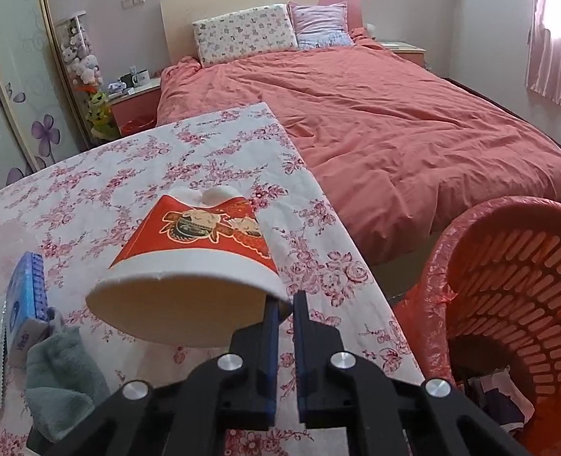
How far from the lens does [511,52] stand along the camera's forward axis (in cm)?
167.6

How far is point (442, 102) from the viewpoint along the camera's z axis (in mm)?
1034

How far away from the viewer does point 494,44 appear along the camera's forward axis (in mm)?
1809

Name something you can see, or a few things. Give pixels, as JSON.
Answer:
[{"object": "basket", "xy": [552, 332]}]

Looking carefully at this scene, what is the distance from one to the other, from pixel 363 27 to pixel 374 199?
2.090m

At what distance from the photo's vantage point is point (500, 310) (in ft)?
0.997

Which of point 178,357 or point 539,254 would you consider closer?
point 178,357

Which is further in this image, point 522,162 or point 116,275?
point 522,162

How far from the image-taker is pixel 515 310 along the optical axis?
290mm

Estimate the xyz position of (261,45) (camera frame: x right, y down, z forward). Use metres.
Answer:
(-0.129, -1.219, 1.784)

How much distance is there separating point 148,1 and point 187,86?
1008 mm

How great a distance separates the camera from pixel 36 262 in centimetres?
17.3

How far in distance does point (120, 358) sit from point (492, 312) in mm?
398

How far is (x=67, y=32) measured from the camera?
1430 mm

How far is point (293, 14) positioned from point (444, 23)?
162.1 cm

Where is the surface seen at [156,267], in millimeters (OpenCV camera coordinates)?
(-43, 14, 100)

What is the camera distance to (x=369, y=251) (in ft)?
1.969

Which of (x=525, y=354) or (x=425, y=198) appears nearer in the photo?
(x=525, y=354)
